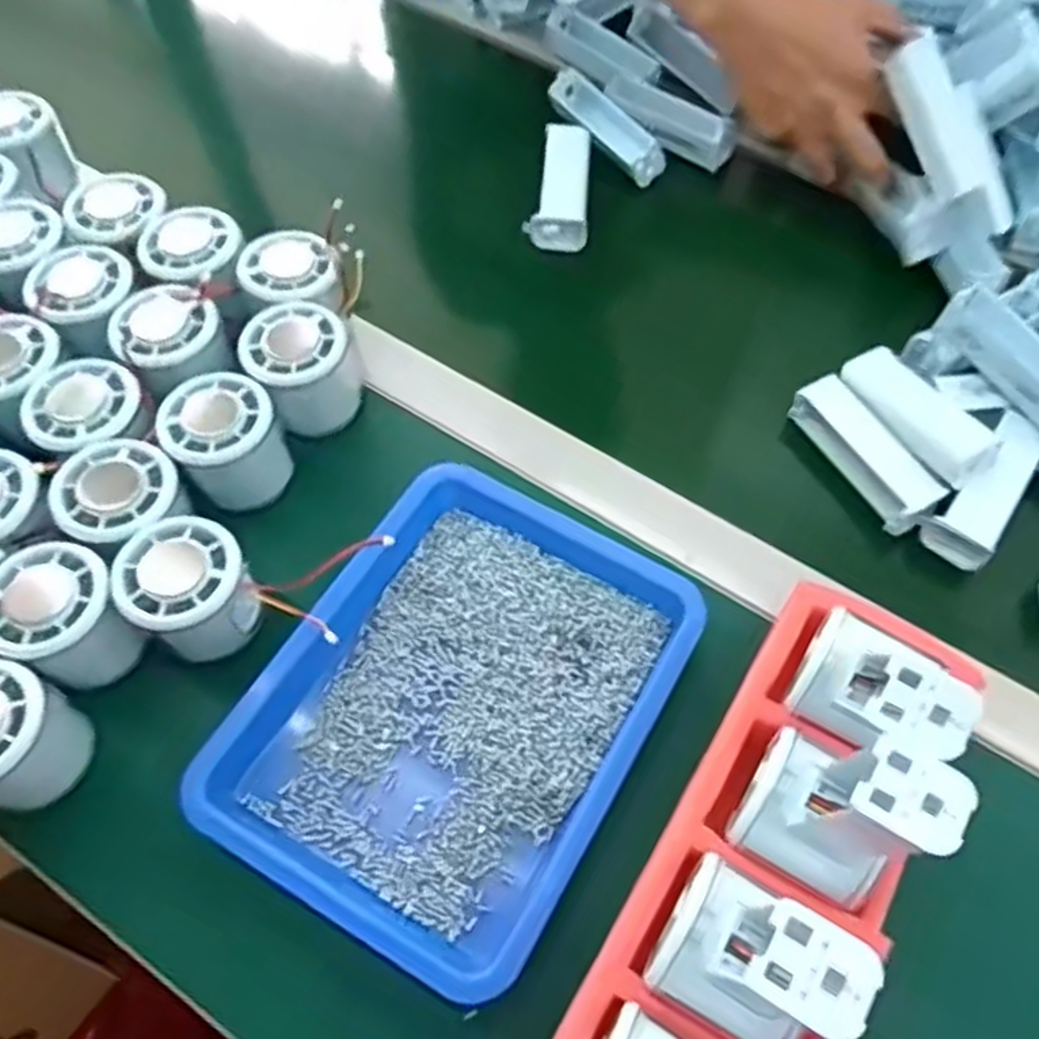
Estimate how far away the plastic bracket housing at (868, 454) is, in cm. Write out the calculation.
Endpoints: (801, 388), (927, 518)
Real size ~ 10.8 cm
Apparent size = sqrt((927 - 801)**2 + (518 - 388)**2) = 181 px
Focal length ~ 850 px
Depth = focal length * real size / apparent size = 850 * 10.8 / 181 = 50.7 cm
